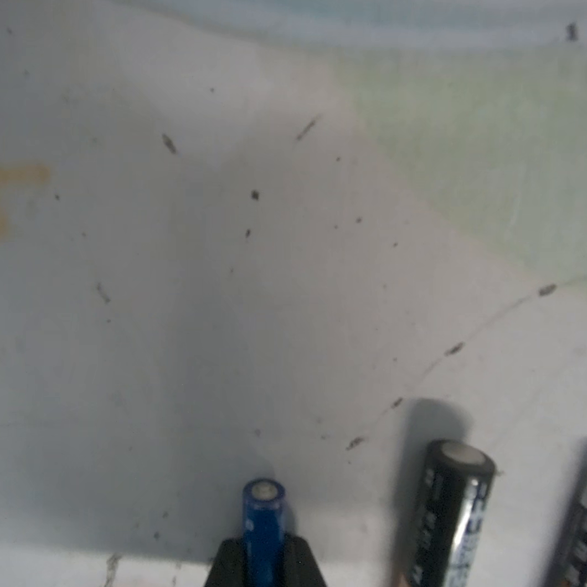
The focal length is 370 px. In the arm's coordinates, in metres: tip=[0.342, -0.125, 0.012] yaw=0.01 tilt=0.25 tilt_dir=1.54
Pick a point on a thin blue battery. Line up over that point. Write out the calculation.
Thin blue battery: pixel (263, 511)
Going straight down, the gripper lands at: (263, 541)
Gap right in the picture ≈ 0.000 m
Gap up in the picture ≈ 0.013 m
Picture right, in the arm's axes = (cos(yaw), sin(yaw)) = (cos(0.01), sin(0.01)) = (1.000, 0.010)
Picture up, in the arm's axes = (-sin(yaw), cos(yaw)) = (-0.010, 1.000)
Move = gap right · picture right + gap up · picture up = 0.000 · (1.000, 0.010) + 0.013 · (-0.010, 1.000) = (0.000, 0.013) m
Goal = tip + move = (0.342, -0.125) + (0.000, 0.013) = (0.342, -0.112) m
Distance to move = √(0.000² + 0.013²) = 0.013 m
Lined up already (within 0.02 m)? 0.013 < 0.02, so yes
